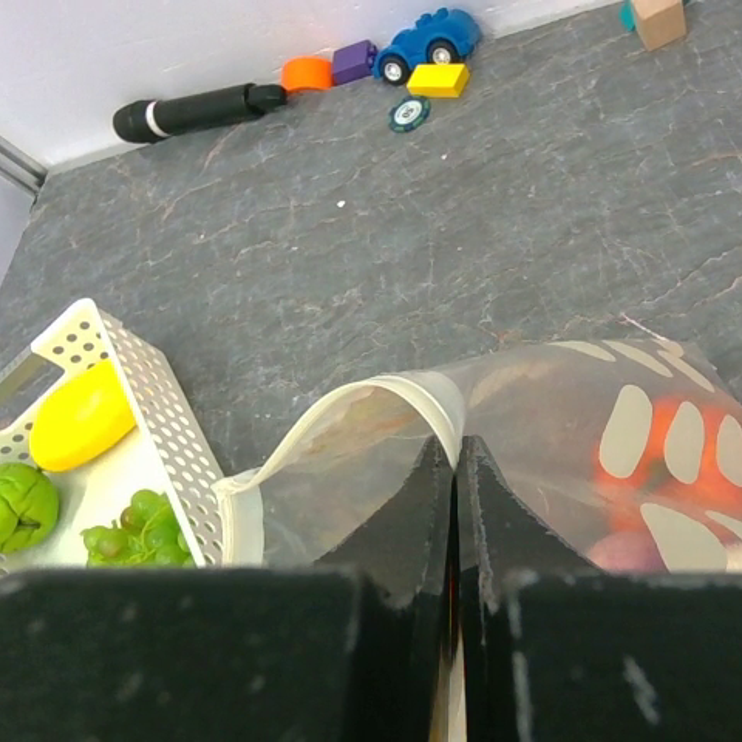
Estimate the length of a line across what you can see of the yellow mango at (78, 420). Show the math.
True size ≈ 6.0 cm
Edge pixels: (59, 388), (98, 453)
Apparent size = sqrt((98 - 59)^2 + (453 - 388)^2) = 76 px
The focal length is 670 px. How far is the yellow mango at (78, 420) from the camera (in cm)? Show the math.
Distance = focal length * true size / apparent size = 670 * 6.0 / 76 = 52.9 cm
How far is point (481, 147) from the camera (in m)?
0.529
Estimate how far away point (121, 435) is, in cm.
53.4
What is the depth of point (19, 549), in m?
0.531
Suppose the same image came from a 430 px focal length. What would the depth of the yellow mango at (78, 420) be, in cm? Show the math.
Distance = focal length * true size / apparent size = 430 * 6.0 / 76 = 33.9 cm
